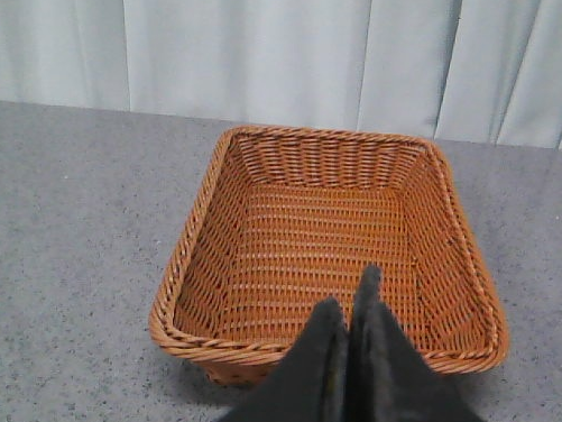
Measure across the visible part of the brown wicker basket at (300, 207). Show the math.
Physical span ≈ 24.7 cm
Edges: (172, 257), (474, 243)
Span in the image = √((474 − 172)² + (257 − 243)²) = 302 px
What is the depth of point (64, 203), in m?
0.575
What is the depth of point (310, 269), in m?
0.504
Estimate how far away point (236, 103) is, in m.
0.776
